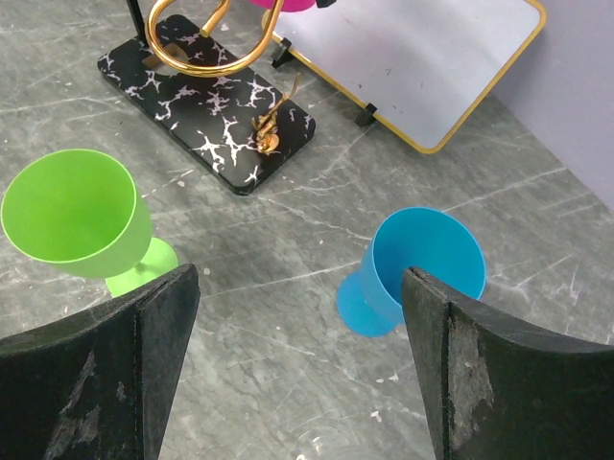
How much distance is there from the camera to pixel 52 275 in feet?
1.259

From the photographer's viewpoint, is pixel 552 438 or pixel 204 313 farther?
pixel 204 313

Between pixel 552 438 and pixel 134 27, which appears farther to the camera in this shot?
pixel 134 27

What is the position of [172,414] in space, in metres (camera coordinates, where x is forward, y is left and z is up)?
(0.351, 0.133, -0.176)

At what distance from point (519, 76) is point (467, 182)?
0.560 feet

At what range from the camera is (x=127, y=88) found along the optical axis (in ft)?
1.504

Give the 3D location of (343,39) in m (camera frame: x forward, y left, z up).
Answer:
(0.486, -0.038, 0.243)

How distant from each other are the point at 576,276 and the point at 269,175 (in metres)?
0.398

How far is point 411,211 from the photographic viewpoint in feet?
0.914

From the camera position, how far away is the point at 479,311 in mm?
96

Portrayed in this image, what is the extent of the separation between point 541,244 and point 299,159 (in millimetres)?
324

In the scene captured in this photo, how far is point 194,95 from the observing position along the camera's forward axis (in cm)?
46.6

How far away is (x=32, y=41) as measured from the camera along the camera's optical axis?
1.605 feet

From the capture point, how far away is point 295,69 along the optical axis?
20.74 inches

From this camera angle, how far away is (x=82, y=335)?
75 mm

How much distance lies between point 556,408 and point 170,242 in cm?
40.4

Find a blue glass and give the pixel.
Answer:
(436,244)

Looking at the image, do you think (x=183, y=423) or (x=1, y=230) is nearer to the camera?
(x=183, y=423)
